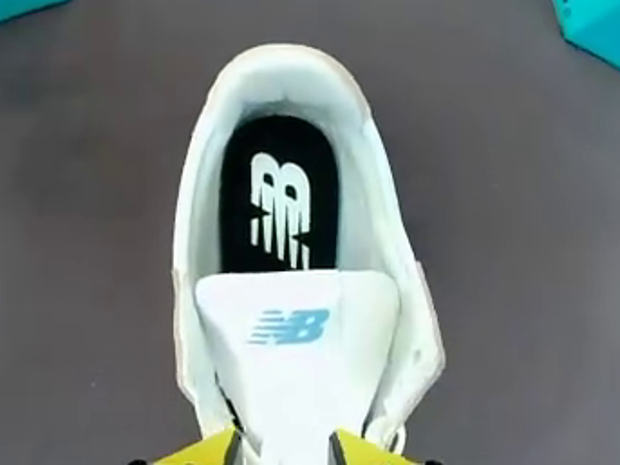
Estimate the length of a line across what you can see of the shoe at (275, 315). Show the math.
Physical size ~ 9.0 cm
Edges: (176, 347), (419, 271)
Size in pixels = sqrt((419 - 176)**2 + (347 - 271)**2) = 255 px
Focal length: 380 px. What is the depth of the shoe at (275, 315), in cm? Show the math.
Distance = focal length * physical size / size in pixels = 380 * 9.0 / 255 = 13.4 cm
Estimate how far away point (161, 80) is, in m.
0.21
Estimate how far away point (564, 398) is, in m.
0.24
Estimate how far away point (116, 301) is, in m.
0.23
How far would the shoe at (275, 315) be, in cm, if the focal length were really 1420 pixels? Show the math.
Distance = focal length * physical size / size in pixels = 1420 * 9.0 / 255 = 50.1 cm
